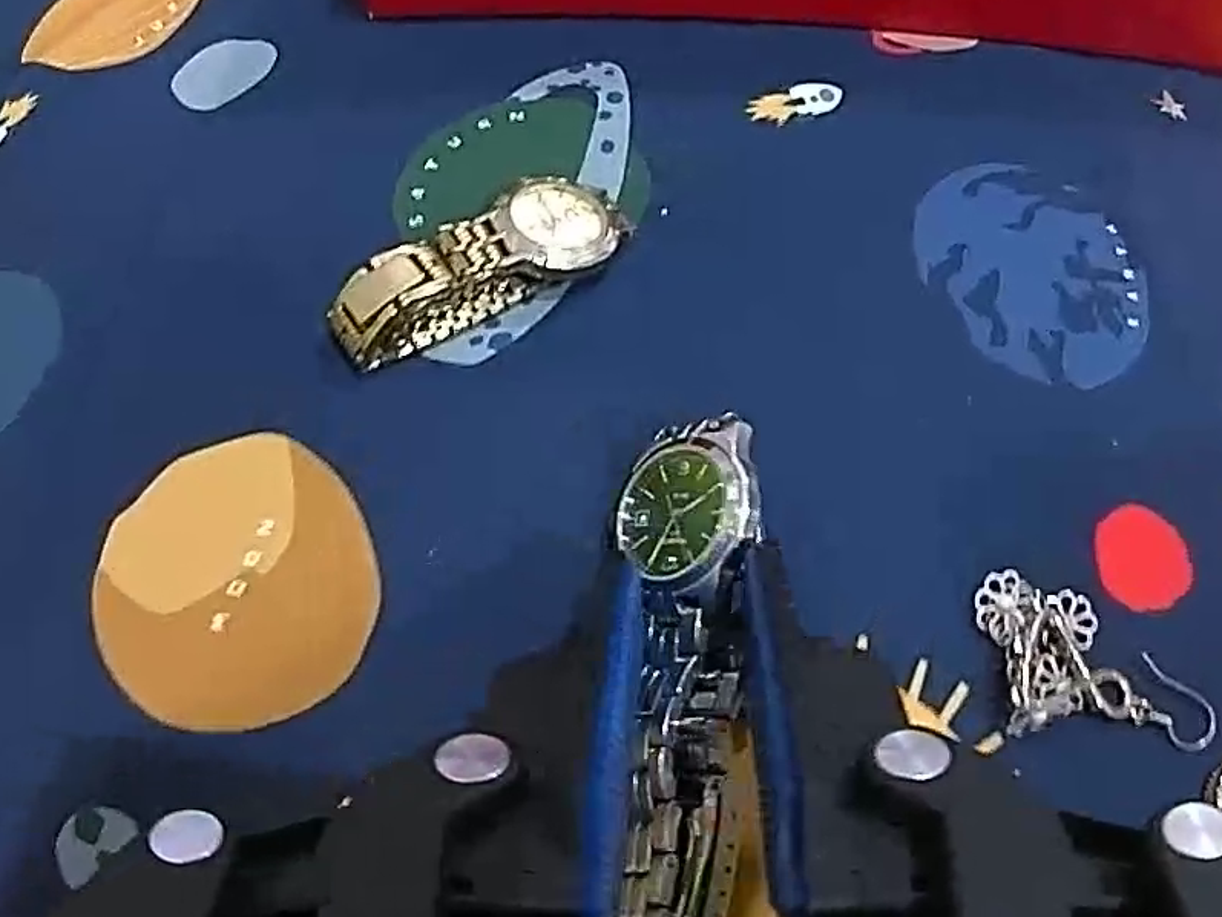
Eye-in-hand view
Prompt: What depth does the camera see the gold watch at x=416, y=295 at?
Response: 14.5 cm

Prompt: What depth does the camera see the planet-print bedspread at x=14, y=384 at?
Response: 13.5 cm

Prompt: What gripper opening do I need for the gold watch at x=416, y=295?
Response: 1.7 cm

